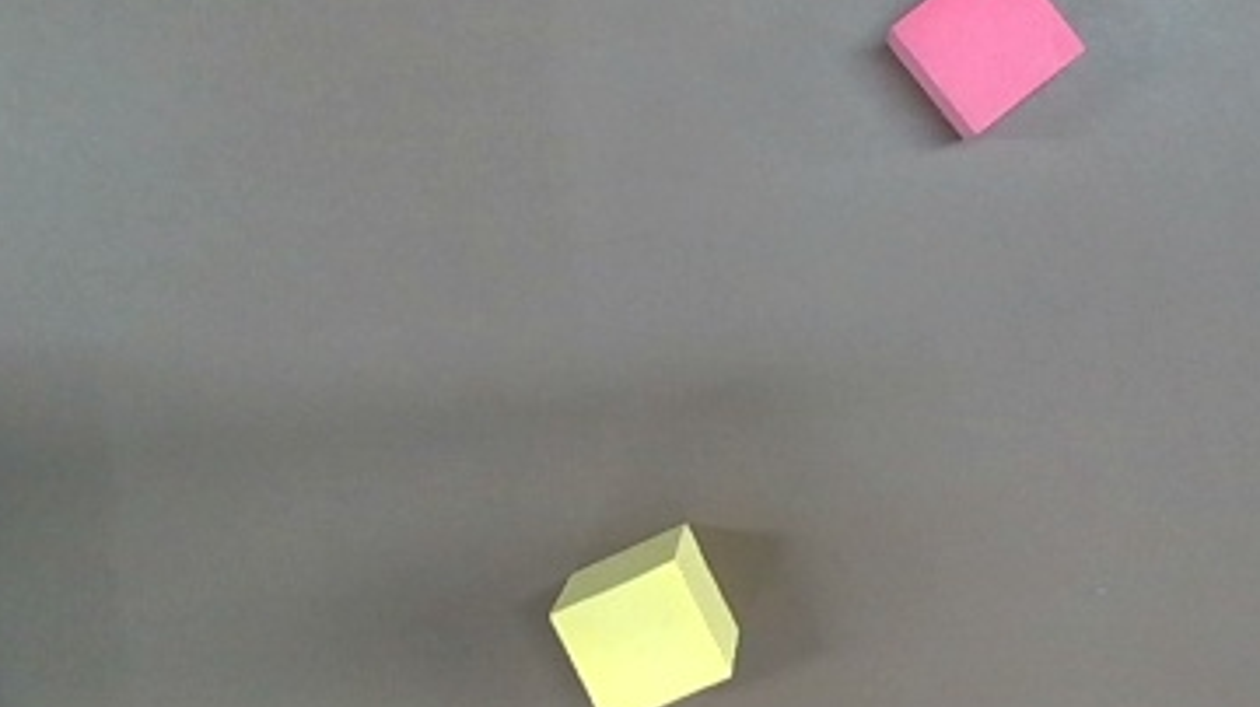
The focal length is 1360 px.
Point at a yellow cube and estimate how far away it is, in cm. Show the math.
Location: (645, 628)
Opposite edges: (574, 662), (720, 593)
Apparent size = √((720 − 574)² + (662 − 593)²) = 161 px
True size ≈ 7.1 cm
Depth = focal length × true size ÷ apparent size = 1360 × 7.1 ÷ 161 = 60.0 cm
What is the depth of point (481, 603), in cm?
65.7
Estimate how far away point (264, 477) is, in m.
0.65
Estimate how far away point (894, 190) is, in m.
0.64
